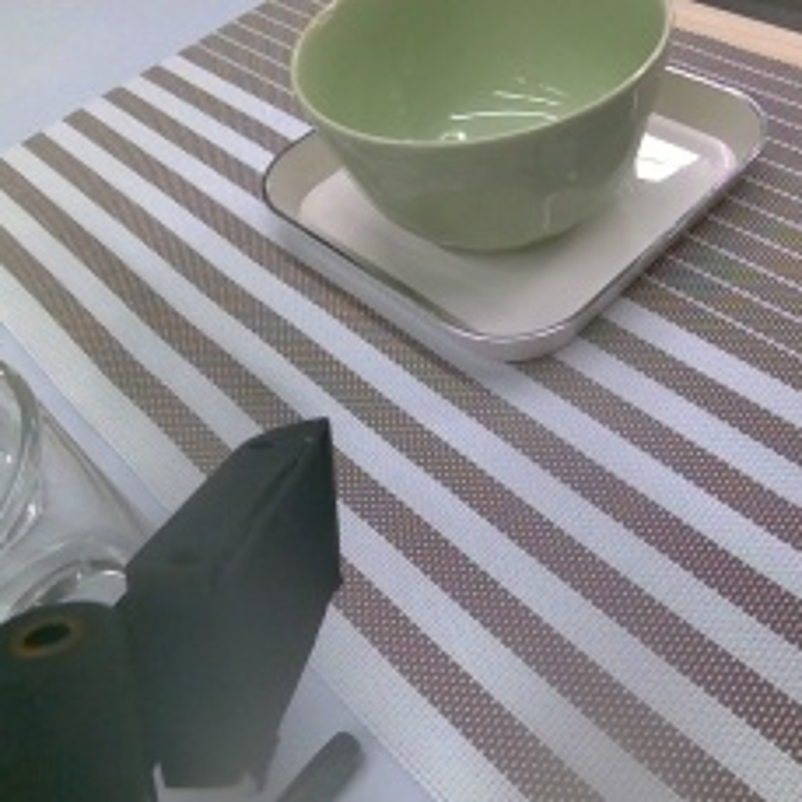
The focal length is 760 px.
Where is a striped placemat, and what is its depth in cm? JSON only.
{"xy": [593, 653], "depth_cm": 18.9}
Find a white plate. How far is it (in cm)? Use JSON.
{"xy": [506, 302], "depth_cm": 25.8}
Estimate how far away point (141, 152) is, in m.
0.34
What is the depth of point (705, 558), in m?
0.20
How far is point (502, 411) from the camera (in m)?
0.23
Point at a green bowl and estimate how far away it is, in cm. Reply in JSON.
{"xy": [474, 99], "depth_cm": 29.5}
